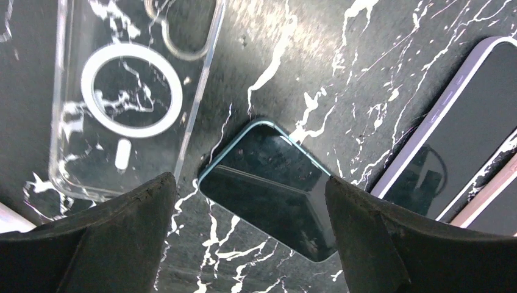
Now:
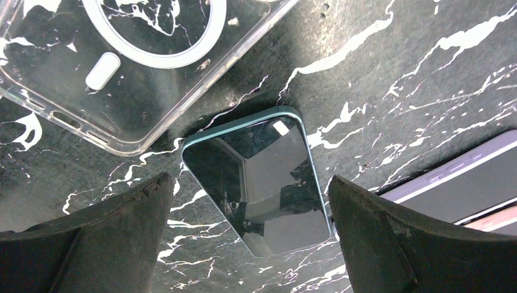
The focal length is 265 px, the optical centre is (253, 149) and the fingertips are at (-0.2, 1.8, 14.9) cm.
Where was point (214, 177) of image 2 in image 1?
[234, 199]
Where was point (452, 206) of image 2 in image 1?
[478, 131]
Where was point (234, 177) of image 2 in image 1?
[250, 193]
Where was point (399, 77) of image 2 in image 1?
[334, 54]
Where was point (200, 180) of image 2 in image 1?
[226, 207]
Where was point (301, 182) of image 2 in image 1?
[307, 174]
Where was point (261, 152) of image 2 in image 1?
[257, 162]
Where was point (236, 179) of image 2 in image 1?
[252, 193]
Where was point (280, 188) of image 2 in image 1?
[294, 187]
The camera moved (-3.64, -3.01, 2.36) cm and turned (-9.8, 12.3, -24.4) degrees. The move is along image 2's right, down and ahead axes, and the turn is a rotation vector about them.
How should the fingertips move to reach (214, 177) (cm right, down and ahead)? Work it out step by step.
Same point in image 1: (234, 199)
Lens distortion: small
Corrected for the turn = (234, 199) rotated by (9.8, -12.3, 24.4) degrees = (167, 131)
Parallax in x = 167 - 214 = -47 px
Pixels from centre = 167 - 253 = -86 px
Depth = (focal length · move right - pixels from centre · move ahead) / parallax = (265 · (-3.64) - (-86) · 2.36) / (-47) = (-964.6 - (-202.96)) / (-47) = -761.64 / (-47) = 16.2 cm
Right of the camera = (x - centre x) · depth / focal length = (214 - 253) · 16.2 / 265 = -2.4 cm
Down from the camera = (y - centre y) · depth / focal length = (177 - 149) · 16.2 / 265 = 1.7 cm
Offset = (right, down, depth) - fingertips = (-2.4, 1.7, 16.2) - (-0.2, 1.8, 14.9) = (-2.2, -0.1, 1.3) cm
Is that point where the fingertips would close? maybe
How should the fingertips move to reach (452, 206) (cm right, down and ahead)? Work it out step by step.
Same point in image 1: (478, 131)
Lens distortion: small
Corrected for the turn = (478, 131) rotated by (9.8, -12.3, 24.4) degrees = (393, 163)
Parallax in x = 393 - 452 = -59 px
Pixels from centre = 393 - 253 = 140 px
Depth = (focal length · move right - pixels from centre · move ahead) / parallax = (265 · (-3.64) - 140 · 2.36) / (-59) = (-964.6 - 330.4) / (-59) = -1295 / (-59) = 21.9 cm
Right of the camera ≈ 16.7 cm
Down from the camera ≈ 4.8 cm
Offset = (right, down, depth) - fingertips = (16.7, 4.8, 21.9) - (-0.2, 1.8, 14.9) = (16.9, 3.0, 7.0) cm
Is that point where the fingertips would close? no
